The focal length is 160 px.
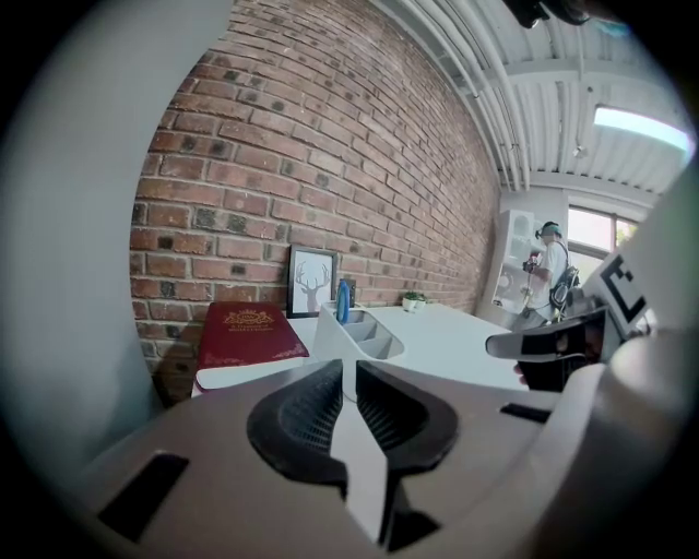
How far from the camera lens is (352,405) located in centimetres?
20.3

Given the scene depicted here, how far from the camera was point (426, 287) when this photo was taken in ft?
3.180

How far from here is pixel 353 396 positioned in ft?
0.680

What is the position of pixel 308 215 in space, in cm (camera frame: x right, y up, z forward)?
(-11.9, 18.6, 45.7)

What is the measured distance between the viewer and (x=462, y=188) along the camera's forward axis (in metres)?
1.017

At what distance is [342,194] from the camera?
1.642 feet

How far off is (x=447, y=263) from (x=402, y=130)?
0.886m

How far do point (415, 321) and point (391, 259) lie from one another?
283mm

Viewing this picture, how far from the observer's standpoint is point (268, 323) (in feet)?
0.975

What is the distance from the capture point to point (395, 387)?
2.59 inches

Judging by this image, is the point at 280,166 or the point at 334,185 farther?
the point at 334,185

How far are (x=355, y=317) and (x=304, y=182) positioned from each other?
39.1 cm

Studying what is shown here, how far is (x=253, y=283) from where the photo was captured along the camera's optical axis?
0.415 m

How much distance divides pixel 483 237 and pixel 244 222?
2.242 m

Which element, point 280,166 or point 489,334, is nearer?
point 280,166

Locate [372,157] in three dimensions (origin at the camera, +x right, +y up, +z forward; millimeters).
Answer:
(87, 449, 526)

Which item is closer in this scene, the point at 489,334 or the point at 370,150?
the point at 370,150

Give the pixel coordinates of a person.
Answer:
[549,269]
